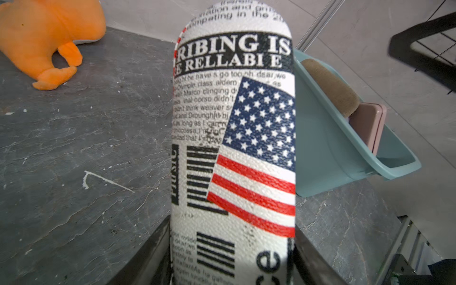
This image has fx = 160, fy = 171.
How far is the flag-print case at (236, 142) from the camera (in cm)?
7.1
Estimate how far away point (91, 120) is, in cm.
26.2
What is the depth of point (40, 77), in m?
0.248
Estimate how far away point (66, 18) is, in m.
0.290
